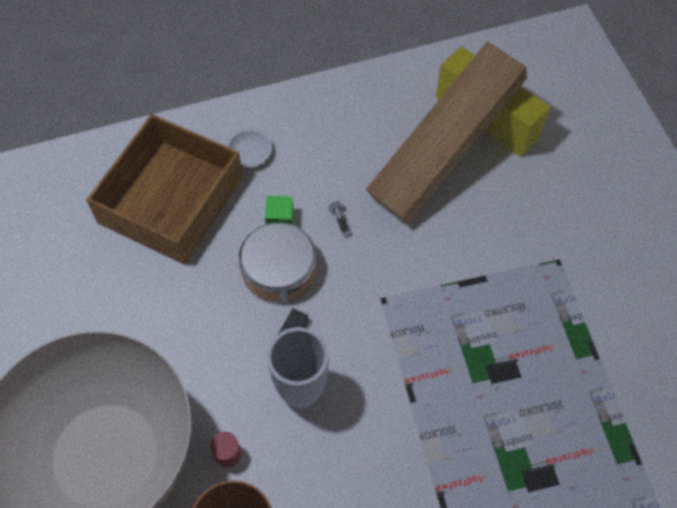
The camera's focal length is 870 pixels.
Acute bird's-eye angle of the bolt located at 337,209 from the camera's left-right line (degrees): 72
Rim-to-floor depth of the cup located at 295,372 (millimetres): 88
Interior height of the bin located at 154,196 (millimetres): 49
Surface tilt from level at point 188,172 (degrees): 0
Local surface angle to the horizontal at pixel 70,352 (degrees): 72
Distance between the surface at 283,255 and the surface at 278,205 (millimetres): 67
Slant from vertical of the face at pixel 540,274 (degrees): 90
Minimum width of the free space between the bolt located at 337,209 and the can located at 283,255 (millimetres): 39
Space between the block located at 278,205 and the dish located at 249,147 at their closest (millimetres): 53
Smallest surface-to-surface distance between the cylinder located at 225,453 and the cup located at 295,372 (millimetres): 59
